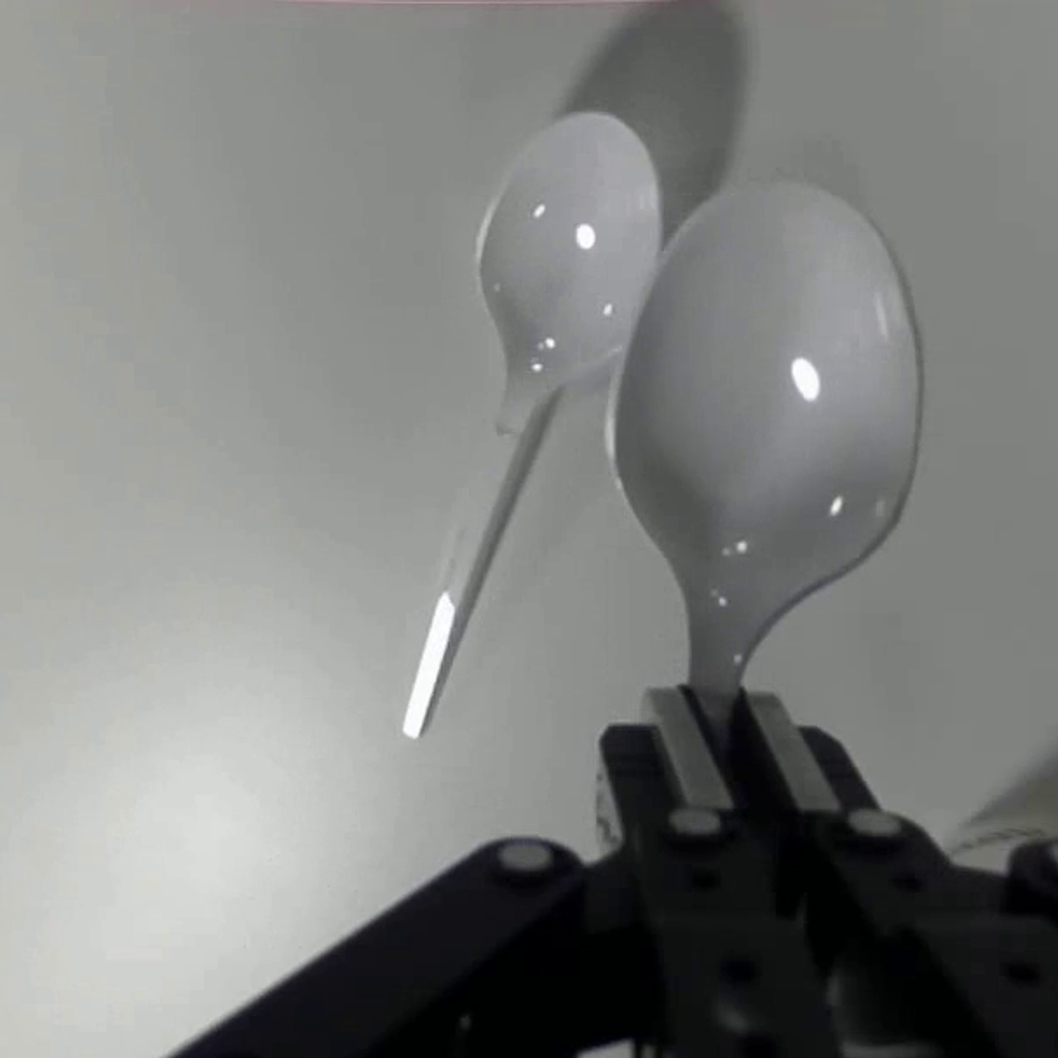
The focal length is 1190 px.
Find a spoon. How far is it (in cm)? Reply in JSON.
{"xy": [764, 420], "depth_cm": 16.5}
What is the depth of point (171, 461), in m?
0.300
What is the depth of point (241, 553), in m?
0.307
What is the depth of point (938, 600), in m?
0.263
